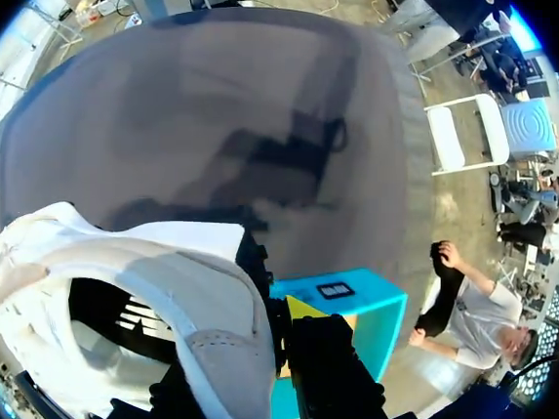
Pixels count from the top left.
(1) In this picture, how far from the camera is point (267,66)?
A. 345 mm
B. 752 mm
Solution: A. 345 mm
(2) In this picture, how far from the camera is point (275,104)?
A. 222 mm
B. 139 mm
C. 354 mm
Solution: C. 354 mm
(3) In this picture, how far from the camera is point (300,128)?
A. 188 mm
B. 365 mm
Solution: B. 365 mm
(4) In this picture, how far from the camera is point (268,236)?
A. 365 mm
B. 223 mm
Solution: A. 365 mm
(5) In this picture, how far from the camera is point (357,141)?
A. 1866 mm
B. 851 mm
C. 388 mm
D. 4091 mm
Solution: C. 388 mm
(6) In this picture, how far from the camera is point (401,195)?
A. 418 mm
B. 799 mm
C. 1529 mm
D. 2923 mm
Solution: A. 418 mm
